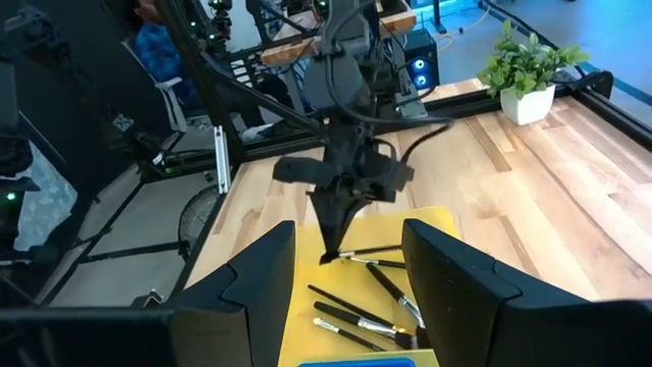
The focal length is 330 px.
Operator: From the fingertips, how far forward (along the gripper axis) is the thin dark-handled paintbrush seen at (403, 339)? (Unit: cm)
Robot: About 17.8 centimetres along the axis.
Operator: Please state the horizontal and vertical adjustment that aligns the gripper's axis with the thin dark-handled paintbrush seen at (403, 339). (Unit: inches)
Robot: To center the thin dark-handled paintbrush seen at (403, 339) on the tool axis, the gripper moves 2.9 inches right and 9.1 inches down.
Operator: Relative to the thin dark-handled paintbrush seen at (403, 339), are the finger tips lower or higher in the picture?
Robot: The finger tips are higher in the picture.
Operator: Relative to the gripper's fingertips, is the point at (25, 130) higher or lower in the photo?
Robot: In the photo, the point at (25, 130) appears higher than the gripper's fingertips.
